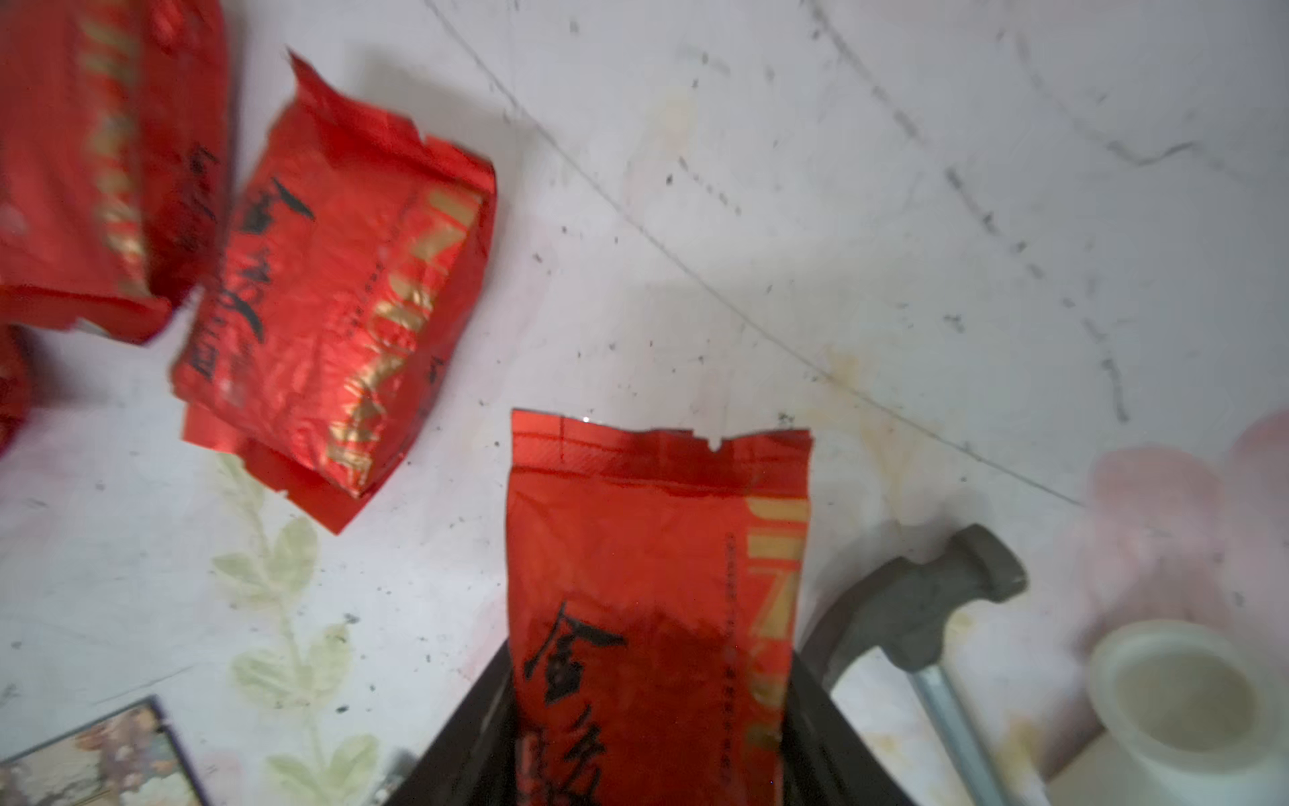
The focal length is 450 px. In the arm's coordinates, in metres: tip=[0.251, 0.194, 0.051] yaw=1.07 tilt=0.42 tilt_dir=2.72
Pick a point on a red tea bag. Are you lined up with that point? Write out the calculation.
Red tea bag: pixel (342, 295)
Spot straight below the gripper: (640, 652)
Offset right in the image ≈ -0.068 m
Offset up in the image ≈ 0.071 m
Image right, in the arm's axes = (cos(yaw), sin(yaw)) = (cos(1.07), sin(1.07)) = (0.480, 0.877)
Image up, in the arm's axes = (-sin(yaw), cos(yaw)) = (-0.877, 0.480)
Move = offset right × image right + offset up × image up = -0.068 × (0.480, 0.877) + 0.071 × (-0.877, 0.480) = (-0.095, -0.026) m
Target = tip + move = (0.251, 0.194) + (-0.095, -0.026) = (0.156, 0.168) m
Length of the move = √((-0.095)² + (-0.026)²) = 0.098 m
Lined up (within 0.02 m)? 0.098 ≥ 0.02, so no
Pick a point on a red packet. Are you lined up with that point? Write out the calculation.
Red packet: pixel (651, 602)
Spot straight below the gripper: (640, 652)
Offset right in the image ≈ 0.002 m
Offset up in the image ≈ 0.025 m
Image right, in the arm's axes = (cos(yaw), sin(yaw)) = (cos(1.07), sin(1.07)) = (0.480, 0.877)
Image up, in the arm's axes = (-sin(yaw), cos(yaw)) = (-0.877, 0.480)
Move = offset right × image right + offset up × image up = 0.002 × (0.480, 0.877) + 0.025 × (-0.877, 0.480) = (-0.021, 0.014) m
Target = tip + move = (0.251, 0.194) + (-0.021, 0.014) = (0.230, 0.208) m
Length of the move = √((-0.021)² + 0.014²) = 0.025 m
Lined up (within 0.02 m)? 0.025 ≥ 0.02, so no
